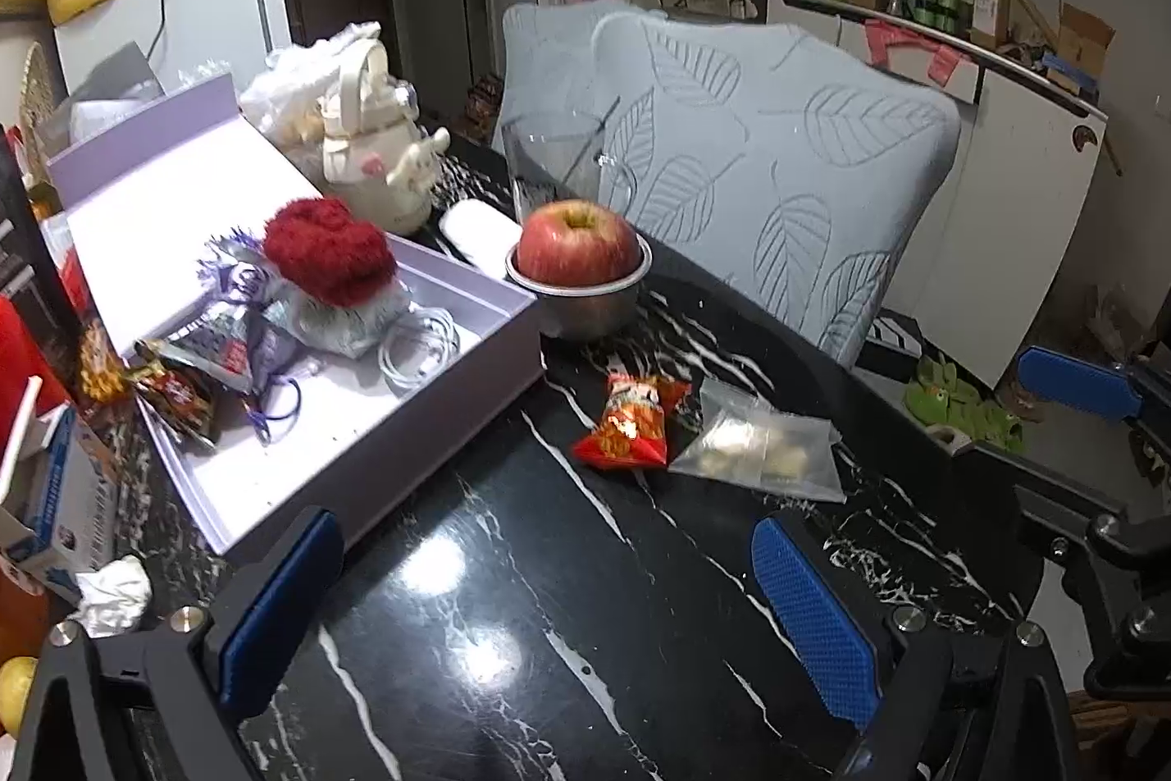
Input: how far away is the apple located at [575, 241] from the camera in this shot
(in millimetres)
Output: Depth: 293 mm.
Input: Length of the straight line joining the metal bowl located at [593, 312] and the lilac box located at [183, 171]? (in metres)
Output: Roughly 0.408 m.
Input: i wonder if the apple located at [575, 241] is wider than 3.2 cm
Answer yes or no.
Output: Yes.
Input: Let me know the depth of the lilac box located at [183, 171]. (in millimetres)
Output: About 365 mm.
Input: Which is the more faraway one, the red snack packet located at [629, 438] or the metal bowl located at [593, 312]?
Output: The metal bowl, by depth.
